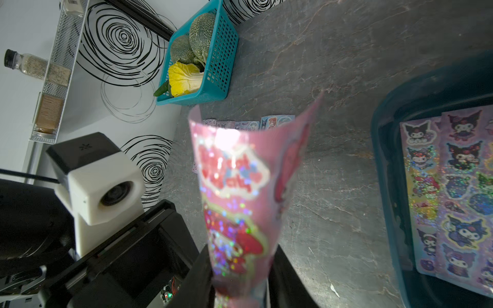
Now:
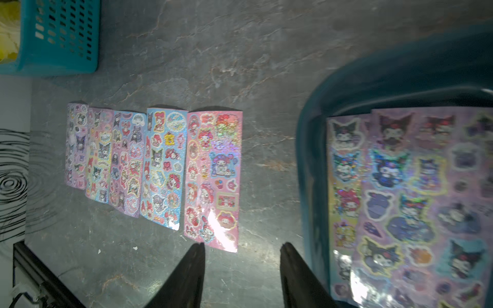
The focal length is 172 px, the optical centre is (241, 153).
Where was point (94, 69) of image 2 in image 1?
[224, 97]
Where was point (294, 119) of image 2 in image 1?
hidden
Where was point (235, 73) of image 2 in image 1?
[331, 91]
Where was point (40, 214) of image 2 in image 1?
[169, 193]
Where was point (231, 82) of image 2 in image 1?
[328, 97]
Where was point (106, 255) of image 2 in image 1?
hidden
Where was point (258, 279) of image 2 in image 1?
[344, 249]
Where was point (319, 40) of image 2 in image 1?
[406, 62]
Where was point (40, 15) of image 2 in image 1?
[211, 68]
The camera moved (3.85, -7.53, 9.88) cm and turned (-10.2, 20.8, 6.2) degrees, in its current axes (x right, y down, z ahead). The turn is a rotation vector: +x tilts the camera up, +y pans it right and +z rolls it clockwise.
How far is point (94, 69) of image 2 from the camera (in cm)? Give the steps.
Match in image 1: (224, 97)
Lens distortion: small, but non-square pixels can throw off triangulation
Depth by eye ≈ 33.3 cm
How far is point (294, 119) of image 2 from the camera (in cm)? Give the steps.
Match in image 1: hidden, so can't triangulate
Depth by eye ≈ 19.0 cm
